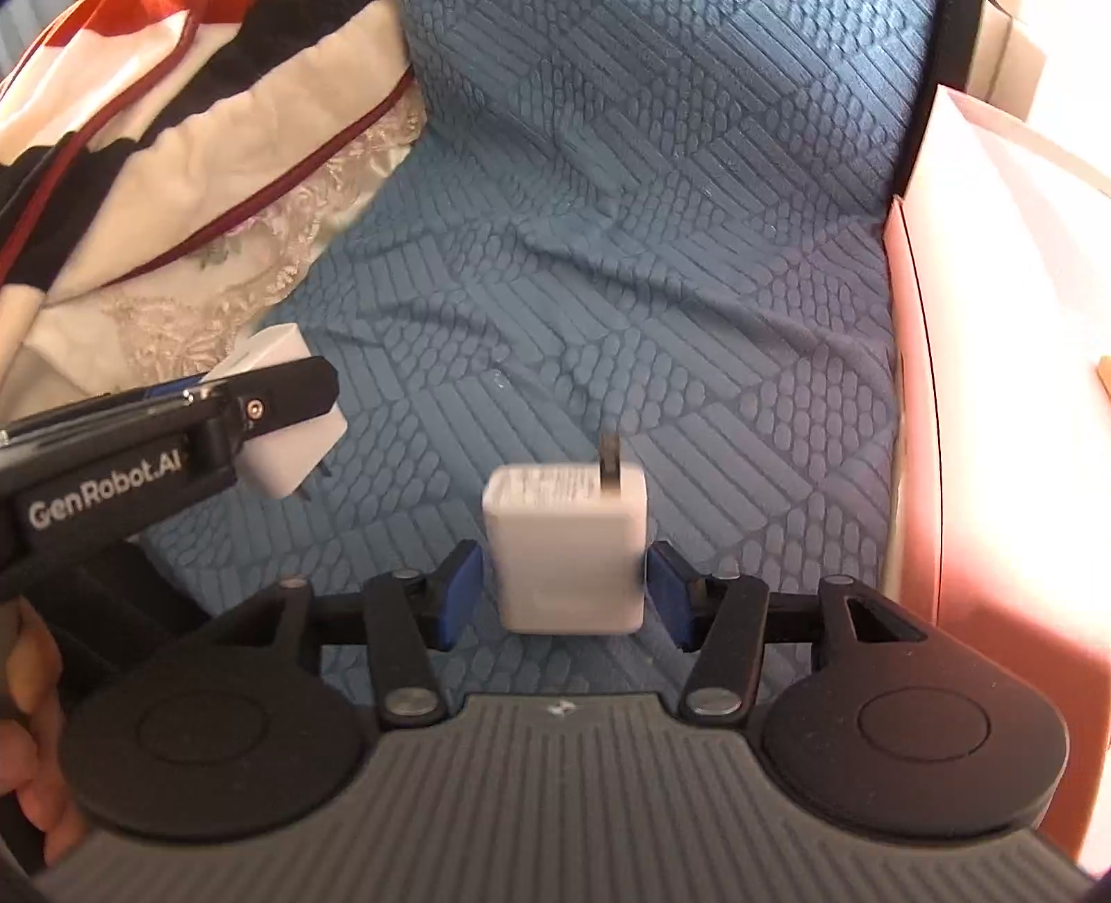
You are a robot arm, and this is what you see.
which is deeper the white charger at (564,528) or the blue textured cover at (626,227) The blue textured cover
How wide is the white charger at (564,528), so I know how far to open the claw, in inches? 1.6 in
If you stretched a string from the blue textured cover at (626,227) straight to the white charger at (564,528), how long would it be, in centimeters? 22.4 cm
